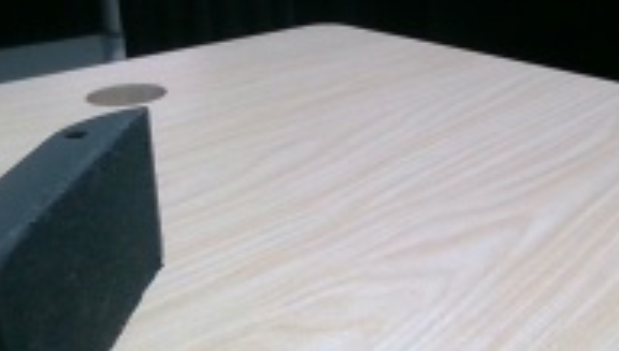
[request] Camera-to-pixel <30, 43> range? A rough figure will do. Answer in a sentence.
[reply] That's 7 feet.
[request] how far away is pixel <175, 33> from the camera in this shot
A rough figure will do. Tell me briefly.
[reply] 8 feet.
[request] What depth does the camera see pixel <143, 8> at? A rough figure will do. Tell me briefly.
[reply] Around 8 feet.
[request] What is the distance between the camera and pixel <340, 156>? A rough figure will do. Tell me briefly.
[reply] 1 foot.
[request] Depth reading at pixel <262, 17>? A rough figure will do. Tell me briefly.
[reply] Looks like 9 feet.
